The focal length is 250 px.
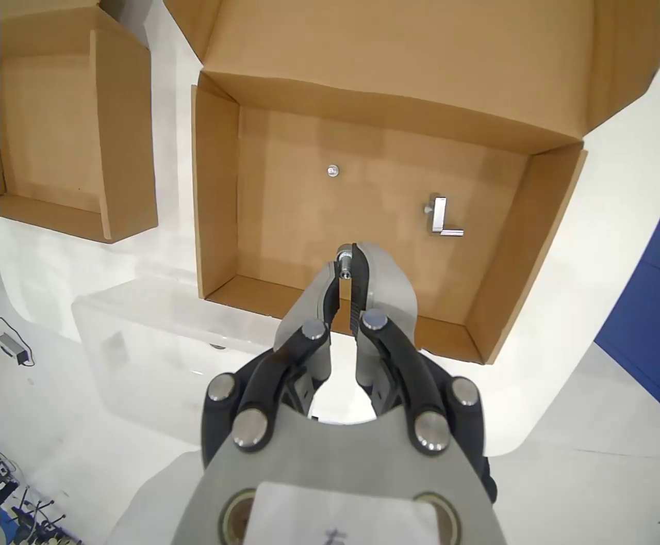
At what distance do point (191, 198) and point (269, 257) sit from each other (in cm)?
12.4

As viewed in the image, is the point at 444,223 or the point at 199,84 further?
the point at 444,223

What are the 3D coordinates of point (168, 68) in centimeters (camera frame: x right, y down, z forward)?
(-19.0, -21.1, 25.3)

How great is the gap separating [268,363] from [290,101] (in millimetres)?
236

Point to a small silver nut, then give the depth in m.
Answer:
[333,171], 0.257 m

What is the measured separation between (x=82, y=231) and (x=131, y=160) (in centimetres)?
11.0

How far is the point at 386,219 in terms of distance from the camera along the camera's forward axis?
275 millimetres

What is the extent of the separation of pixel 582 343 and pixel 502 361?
0.10 meters

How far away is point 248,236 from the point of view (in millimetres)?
302

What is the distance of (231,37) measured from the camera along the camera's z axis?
0.19m

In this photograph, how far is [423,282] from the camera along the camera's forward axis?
293 millimetres

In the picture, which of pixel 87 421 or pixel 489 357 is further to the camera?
pixel 87 421

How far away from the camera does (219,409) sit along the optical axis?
0.07 metres

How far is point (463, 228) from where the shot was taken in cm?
26.8

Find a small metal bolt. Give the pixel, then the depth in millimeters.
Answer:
(343,256), 127 millimeters

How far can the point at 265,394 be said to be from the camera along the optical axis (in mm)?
66

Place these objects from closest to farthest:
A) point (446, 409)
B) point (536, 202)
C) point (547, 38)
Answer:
point (446, 409) → point (547, 38) → point (536, 202)

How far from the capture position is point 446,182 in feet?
0.84

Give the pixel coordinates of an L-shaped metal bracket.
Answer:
(441,219)

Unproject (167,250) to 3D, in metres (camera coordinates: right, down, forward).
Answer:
(-0.239, -0.013, 0.331)
